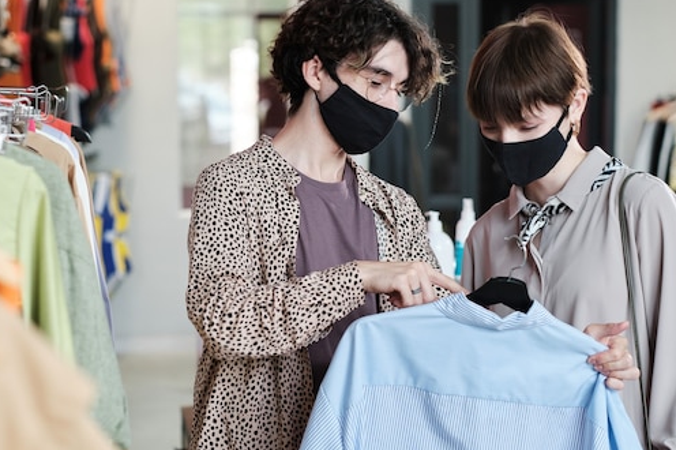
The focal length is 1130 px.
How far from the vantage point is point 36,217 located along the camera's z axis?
4.10 feet

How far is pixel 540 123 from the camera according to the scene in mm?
2007

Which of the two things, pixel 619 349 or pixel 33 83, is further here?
pixel 33 83

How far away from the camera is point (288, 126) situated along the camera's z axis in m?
2.05

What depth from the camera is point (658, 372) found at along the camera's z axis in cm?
184

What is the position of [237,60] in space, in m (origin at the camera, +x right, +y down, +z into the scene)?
(-0.68, -1.11, 7.64)

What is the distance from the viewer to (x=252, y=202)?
1906 mm

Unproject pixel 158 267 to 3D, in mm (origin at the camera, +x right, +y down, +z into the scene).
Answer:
(-1153, 276, 7261)

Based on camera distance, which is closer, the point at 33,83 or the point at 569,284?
the point at 569,284

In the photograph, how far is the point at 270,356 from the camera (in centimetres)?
194

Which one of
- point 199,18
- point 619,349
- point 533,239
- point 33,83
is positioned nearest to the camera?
point 619,349

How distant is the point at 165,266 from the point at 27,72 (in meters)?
1.65

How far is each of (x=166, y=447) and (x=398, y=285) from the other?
364 centimetres

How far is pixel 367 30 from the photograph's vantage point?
6.33ft

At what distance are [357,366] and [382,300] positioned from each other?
0.29m

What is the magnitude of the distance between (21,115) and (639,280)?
1025 millimetres

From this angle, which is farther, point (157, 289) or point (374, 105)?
point (157, 289)

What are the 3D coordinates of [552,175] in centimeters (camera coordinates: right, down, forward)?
(39, -9, 204)

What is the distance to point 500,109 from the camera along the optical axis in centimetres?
201

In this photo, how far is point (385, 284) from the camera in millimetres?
1773

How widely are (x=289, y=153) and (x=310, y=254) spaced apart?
189mm

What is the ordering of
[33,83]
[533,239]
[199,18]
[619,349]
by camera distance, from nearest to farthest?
[619,349] < [533,239] < [33,83] < [199,18]

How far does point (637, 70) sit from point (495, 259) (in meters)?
5.82
